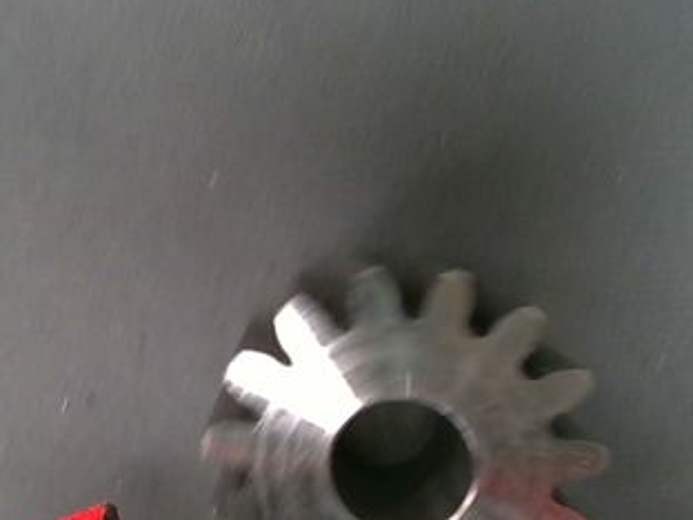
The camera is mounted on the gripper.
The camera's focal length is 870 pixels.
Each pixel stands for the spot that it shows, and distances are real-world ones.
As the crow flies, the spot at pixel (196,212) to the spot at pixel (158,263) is 8 millimetres.
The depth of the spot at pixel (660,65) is 111 millimetres.
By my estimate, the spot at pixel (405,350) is 102 millimetres from the camera.
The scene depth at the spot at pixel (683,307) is 113 millimetres.
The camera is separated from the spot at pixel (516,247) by 111 millimetres.
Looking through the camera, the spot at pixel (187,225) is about 111 millimetres away.
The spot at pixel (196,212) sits 110 millimetres from the camera.
